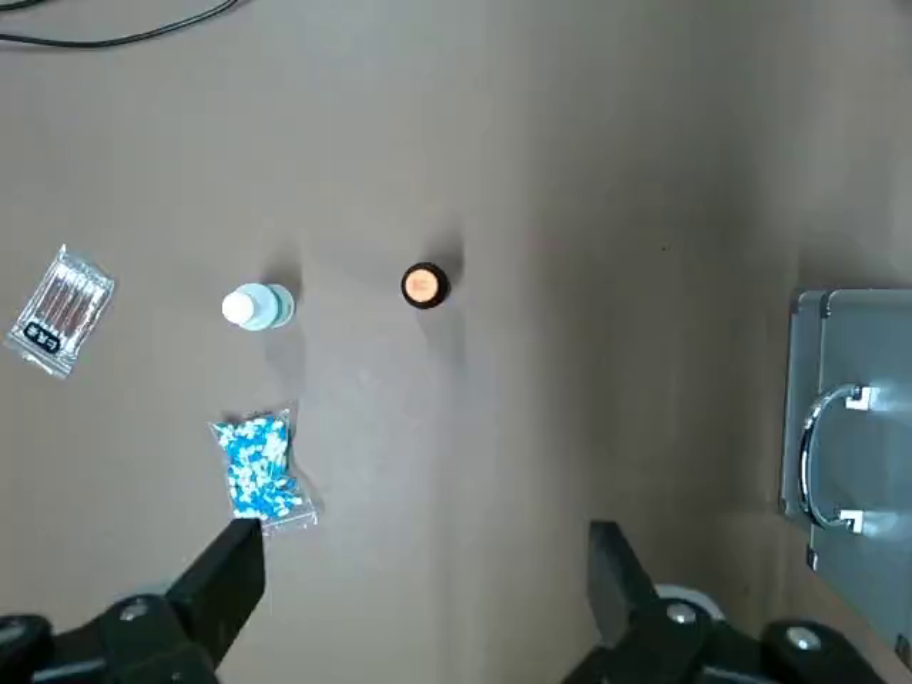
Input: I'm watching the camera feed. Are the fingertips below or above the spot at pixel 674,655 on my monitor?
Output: Above
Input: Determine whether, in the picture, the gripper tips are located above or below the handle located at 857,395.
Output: Below
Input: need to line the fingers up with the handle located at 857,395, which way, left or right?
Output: right
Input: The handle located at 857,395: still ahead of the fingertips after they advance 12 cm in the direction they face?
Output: Yes
